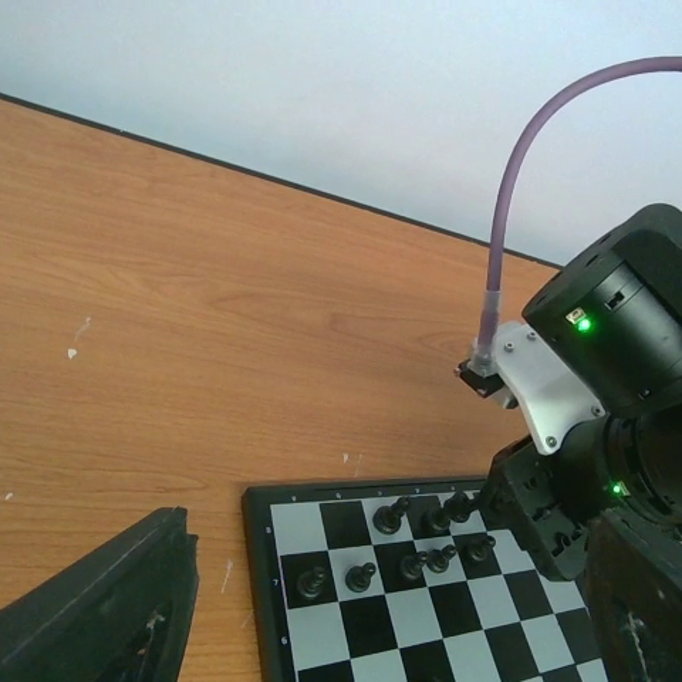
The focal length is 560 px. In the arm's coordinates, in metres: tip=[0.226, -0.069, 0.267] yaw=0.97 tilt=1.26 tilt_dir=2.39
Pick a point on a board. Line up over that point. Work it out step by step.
Board: at (485, 621)
Going straight down, the gripper lands: below the image
Offset right in the image ≈ 0.175 m
Offset up in the image ≈ 0.087 m
Image right, in the arm's axes = (cos(yaw), sin(yaw)) = (cos(0.97), sin(0.97)) = (0.565, 0.825)
Image up, in the arm's axes = (-sin(yaw), cos(yaw)) = (-0.825, 0.565)
Move = offset right × image right + offset up × image up = 0.175 × (0.565, 0.825) + 0.087 × (-0.825, 0.565) = (0.027, 0.194) m
Target = tip + move = (0.226, -0.069) + (0.027, 0.194) = (0.253, 0.125) m
Length of the move = √(0.027² + 0.194²) = 0.196 m
Lined up already (within 0.02 m)? 0.196 ≥ 0.02, so no
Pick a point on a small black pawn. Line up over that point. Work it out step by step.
Small black pawn: at (358, 576)
Going straight down, the gripper lands: below the image
Offset right in the image ≈ 0.084 m
Offset up in the image ≈ 0.099 m
Image right, in the arm's axes = (cos(yaw), sin(yaw)) = (cos(0.97), sin(0.97)) = (0.565, 0.825)
Image up, in the arm's axes = (-sin(yaw), cos(yaw)) = (-0.825, 0.565)
Move = offset right × image right + offset up × image up = 0.084 × (0.565, 0.825) + 0.099 × (-0.825, 0.565) = (-0.034, 0.125) m
Target = tip + move = (0.226, -0.069) + (-0.034, 0.125) = (0.192, 0.056) m
Length of the move = √((-0.034)² + 0.125²) = 0.130 m
Lined up already (within 0.02 m)? 0.130 ≥ 0.02, so no
